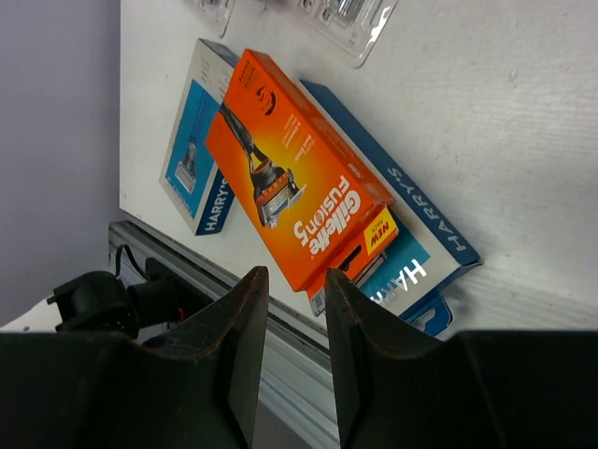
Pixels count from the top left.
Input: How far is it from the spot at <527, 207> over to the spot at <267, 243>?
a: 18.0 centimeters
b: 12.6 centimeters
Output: a: 18.0 centimeters
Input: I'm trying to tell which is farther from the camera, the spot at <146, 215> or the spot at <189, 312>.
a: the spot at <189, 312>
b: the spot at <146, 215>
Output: b: the spot at <146, 215>
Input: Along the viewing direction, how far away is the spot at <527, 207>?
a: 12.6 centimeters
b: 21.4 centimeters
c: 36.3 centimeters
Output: b: 21.4 centimeters
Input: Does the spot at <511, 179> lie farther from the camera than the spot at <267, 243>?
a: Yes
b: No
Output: b: No
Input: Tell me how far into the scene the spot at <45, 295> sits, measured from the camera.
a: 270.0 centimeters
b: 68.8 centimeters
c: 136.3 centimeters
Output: b: 68.8 centimeters
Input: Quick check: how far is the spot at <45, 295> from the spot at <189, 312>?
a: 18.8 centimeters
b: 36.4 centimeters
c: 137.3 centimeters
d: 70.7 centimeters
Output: b: 36.4 centimeters
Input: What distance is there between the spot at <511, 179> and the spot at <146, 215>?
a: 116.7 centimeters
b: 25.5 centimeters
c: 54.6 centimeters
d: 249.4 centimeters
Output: c: 54.6 centimeters
